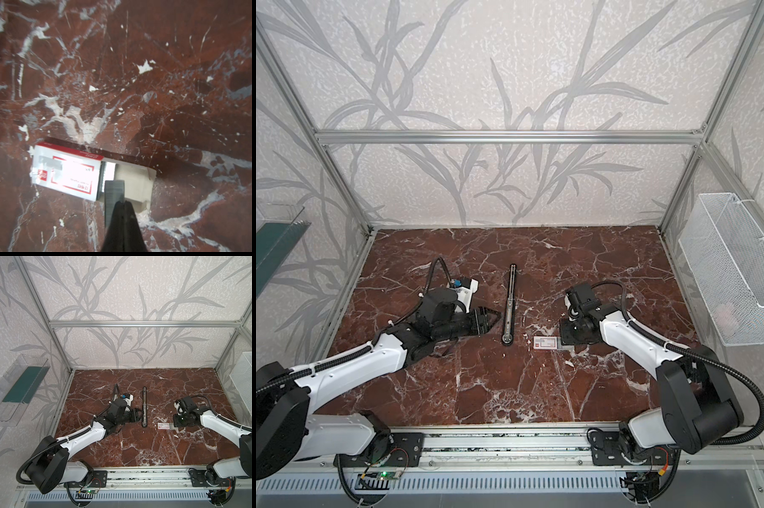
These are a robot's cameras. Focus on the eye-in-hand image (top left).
what depth is the box at <67, 172> at
(A) 3.5 cm
(B) 1.8 cm
(C) 13.5 cm
(D) 6.9 cm
-> (C) 13.5 cm
What's the straight distance from the box at <67, 172> over to the spot at <172, 211>?
(A) 4.9 cm
(B) 1.1 cm
(C) 10.5 cm
(D) 2.3 cm
-> (C) 10.5 cm
Which object, the spot at <9, 45> or the spot at <223, 71>, has more distance to the camera?
(A) the spot at <223, 71>
(B) the spot at <9, 45>
-> (B) the spot at <9, 45>
Is the spot at <200, 111> in excess of 7 cm from the lens?
(A) Yes
(B) No
-> (A) Yes
